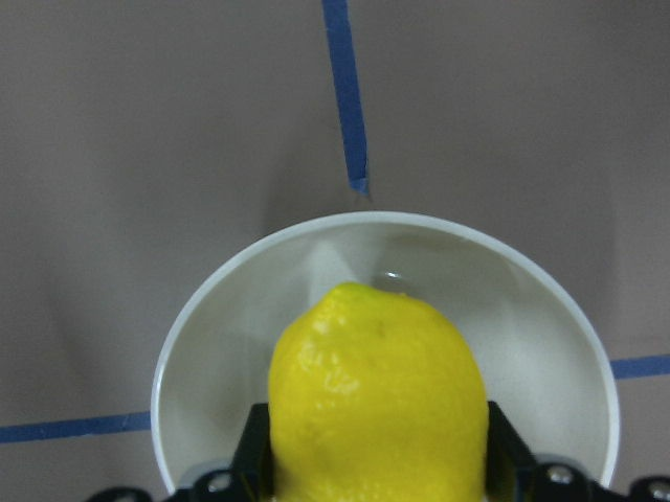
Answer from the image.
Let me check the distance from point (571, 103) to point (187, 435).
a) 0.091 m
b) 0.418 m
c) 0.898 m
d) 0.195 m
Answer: d
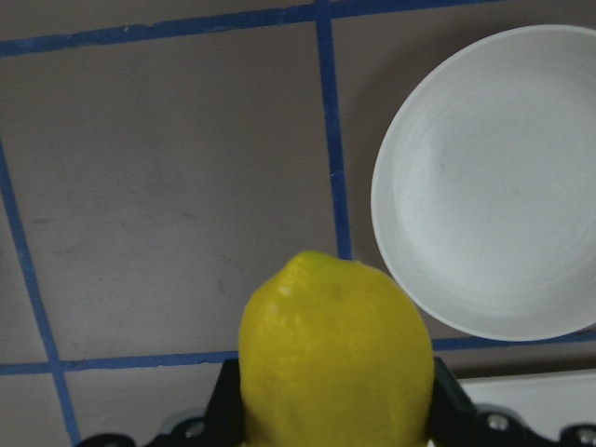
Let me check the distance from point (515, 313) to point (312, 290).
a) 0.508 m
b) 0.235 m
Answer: b
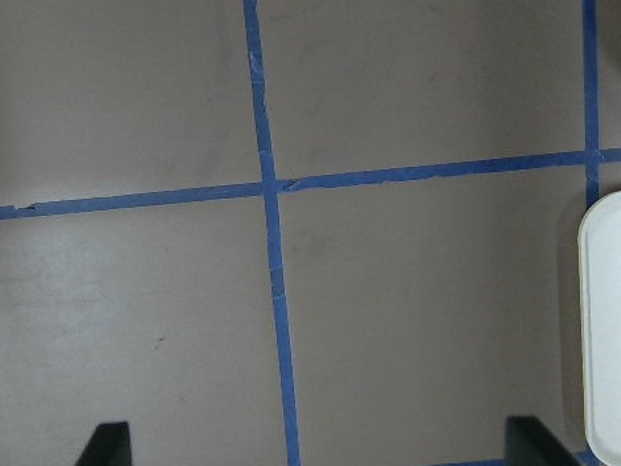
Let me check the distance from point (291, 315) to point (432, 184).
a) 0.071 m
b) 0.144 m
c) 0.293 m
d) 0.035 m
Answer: b
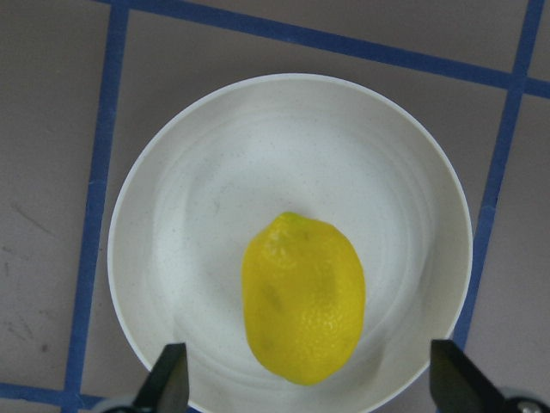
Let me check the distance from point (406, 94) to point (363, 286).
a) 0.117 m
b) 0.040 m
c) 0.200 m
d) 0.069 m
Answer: a
